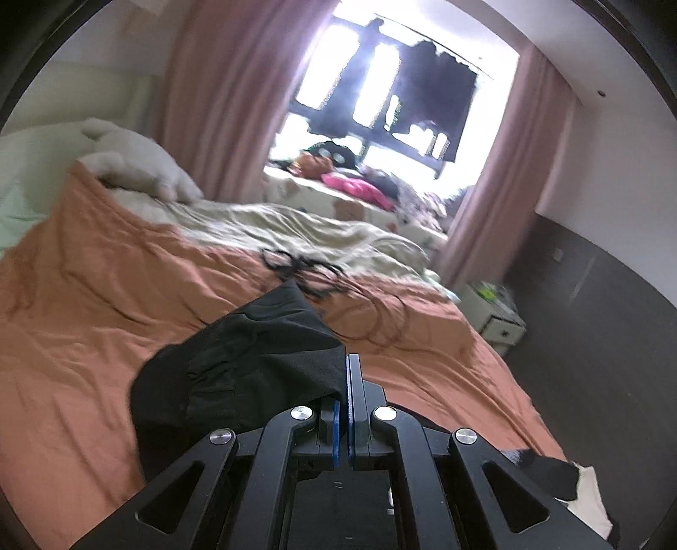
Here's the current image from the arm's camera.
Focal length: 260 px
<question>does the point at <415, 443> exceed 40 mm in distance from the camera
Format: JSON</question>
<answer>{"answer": true}</answer>
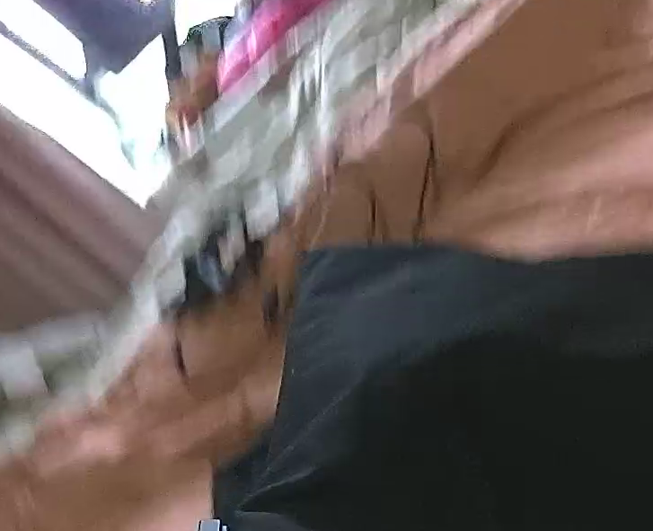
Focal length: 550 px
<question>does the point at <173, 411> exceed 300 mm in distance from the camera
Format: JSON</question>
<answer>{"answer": true}</answer>
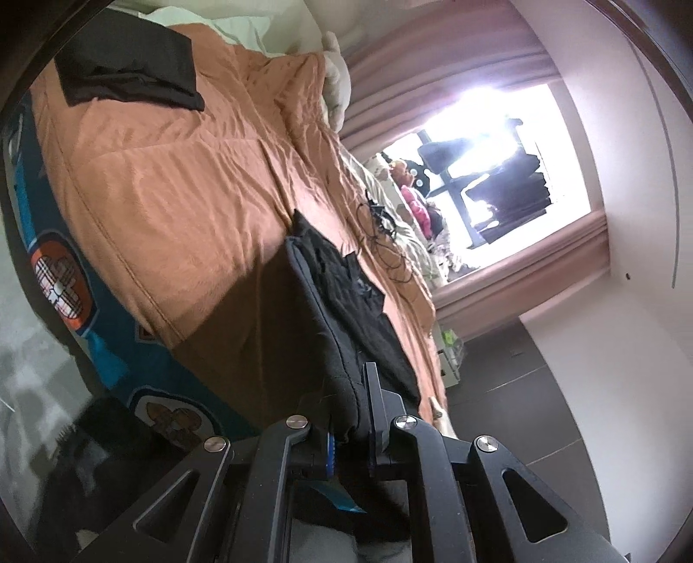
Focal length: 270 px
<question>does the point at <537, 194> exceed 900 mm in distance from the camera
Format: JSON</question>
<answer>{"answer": true}</answer>
